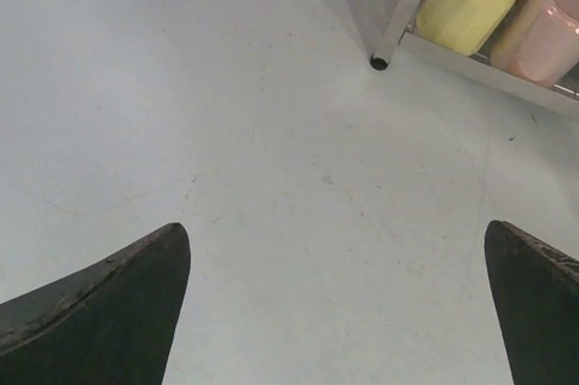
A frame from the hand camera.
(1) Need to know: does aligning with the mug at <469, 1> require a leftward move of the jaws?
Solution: No.
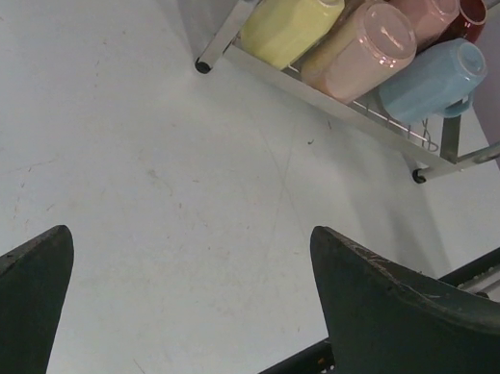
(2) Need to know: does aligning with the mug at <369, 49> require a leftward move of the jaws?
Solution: No.
